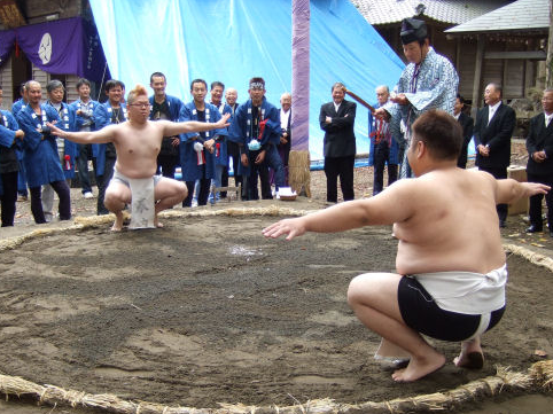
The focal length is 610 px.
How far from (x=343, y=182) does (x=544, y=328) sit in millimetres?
3433

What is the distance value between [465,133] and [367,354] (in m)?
3.54

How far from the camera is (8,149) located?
4926 millimetres

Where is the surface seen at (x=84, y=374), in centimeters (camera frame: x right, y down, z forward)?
(-71, 62, 223)

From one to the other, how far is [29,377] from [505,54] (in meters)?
13.1

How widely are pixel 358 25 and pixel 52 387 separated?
9446 millimetres

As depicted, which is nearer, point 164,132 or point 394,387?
point 394,387

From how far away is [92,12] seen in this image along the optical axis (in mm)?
8403

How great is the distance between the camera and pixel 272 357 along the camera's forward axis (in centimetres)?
239

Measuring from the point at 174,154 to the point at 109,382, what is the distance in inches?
152

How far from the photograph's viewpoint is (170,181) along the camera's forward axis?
4.62 metres

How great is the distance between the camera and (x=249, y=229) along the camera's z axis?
15.3 feet

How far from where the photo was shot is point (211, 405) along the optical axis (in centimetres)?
198

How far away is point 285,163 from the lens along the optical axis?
6759 millimetres

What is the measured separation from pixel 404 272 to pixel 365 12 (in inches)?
525

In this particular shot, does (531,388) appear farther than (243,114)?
No

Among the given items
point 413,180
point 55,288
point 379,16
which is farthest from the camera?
point 379,16

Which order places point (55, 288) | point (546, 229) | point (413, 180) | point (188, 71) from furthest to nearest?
point (188, 71), point (546, 229), point (55, 288), point (413, 180)

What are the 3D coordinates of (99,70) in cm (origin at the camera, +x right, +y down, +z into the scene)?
(-272, -210, 922)

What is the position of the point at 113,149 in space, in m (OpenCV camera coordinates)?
(-1.57, -0.55, 5.78)

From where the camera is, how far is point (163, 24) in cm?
841

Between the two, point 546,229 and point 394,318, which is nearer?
point 394,318

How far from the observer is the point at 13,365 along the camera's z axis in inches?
89.9
